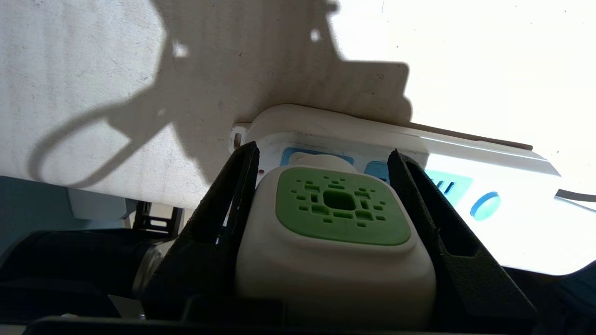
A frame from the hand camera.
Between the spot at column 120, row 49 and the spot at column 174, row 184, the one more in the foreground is the spot at column 120, row 49.
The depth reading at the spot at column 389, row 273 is 0.07 metres.
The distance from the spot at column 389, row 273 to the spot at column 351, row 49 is 0.12 metres.
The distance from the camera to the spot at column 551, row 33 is 0.14 metres.
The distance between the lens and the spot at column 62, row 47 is 0.15 metres.
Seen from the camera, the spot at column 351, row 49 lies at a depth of 0.15 metres.
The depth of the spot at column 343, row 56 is 0.15 metres.
